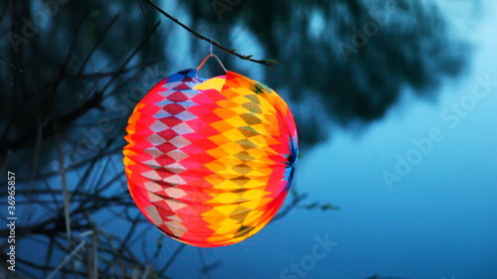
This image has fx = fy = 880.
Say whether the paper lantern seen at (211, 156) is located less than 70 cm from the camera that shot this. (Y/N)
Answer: N
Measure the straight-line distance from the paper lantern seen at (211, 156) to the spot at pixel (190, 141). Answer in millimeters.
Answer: approx. 34 mm
